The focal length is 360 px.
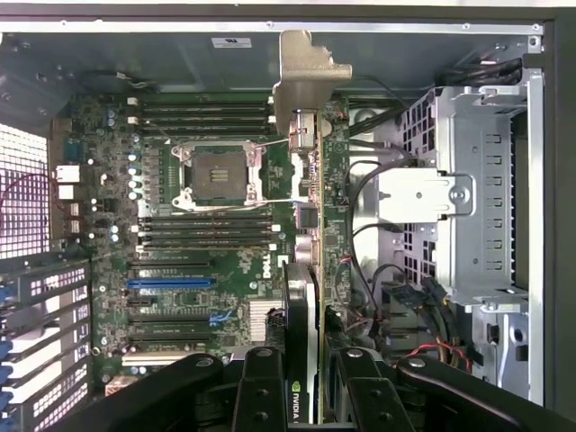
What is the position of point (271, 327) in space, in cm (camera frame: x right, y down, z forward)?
(-0.6, 4.3, 14.2)

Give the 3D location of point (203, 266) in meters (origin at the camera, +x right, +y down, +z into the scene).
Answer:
(-0.091, 0.051, 0.386)

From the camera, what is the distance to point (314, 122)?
0.149 m

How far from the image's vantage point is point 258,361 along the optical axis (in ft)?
0.333

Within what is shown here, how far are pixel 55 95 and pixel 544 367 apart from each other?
1.498ft

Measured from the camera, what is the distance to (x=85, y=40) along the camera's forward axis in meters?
0.256

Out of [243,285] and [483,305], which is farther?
[243,285]

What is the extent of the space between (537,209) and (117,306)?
405mm

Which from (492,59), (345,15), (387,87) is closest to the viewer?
(345,15)

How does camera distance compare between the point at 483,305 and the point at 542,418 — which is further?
the point at 483,305

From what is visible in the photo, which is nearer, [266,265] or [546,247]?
[546,247]

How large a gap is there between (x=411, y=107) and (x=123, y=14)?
0.281 meters

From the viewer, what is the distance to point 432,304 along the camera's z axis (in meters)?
0.314

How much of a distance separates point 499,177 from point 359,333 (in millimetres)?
212

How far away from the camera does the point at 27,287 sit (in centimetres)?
28.6

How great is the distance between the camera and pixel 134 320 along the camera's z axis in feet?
1.253

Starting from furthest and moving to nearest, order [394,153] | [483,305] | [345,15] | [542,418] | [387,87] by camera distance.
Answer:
1. [394,153]
2. [387,87]
3. [483,305]
4. [345,15]
5. [542,418]

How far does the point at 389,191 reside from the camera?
31.3cm

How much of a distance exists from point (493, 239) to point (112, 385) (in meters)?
0.405

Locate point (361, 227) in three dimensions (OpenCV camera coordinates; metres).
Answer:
(0.084, 0.008, 0.402)

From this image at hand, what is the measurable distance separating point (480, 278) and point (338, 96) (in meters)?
0.233

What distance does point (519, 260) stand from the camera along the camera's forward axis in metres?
0.315

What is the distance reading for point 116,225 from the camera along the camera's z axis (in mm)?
385
